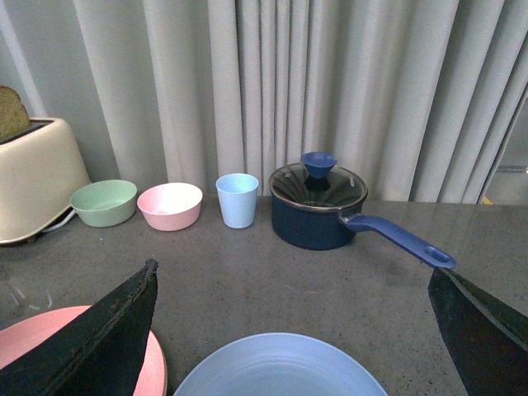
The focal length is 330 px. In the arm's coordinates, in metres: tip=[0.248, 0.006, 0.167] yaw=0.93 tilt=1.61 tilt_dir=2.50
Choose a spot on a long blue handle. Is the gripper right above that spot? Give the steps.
Long blue handle: pixel (399, 239)
Going straight down, the gripper lands: below the picture
Offset right in the picture ≈ 0.168 m
Offset up in the picture ≈ 0.287 m
Picture right, in the arm's axes = (cos(yaw), sin(yaw)) = (cos(0.93), sin(0.93)) = (0.598, 0.802)
Picture up, in the arm's axes = (-sin(yaw), cos(yaw)) = (-0.802, 0.598)
Move = offset right · picture right + offset up · picture up = 0.168 · (0.598, 0.802) + 0.287 · (-0.802, 0.598) = (-0.130, 0.306) m
New position = tip + move = (0.248, 0.006) + (-0.130, 0.306) = (0.118, 0.312) m
Distance to move = √((-0.130)² + 0.306²) = 0.332 m
Lined up (within 0.02 m)? 0.332 ≥ 0.02, so no
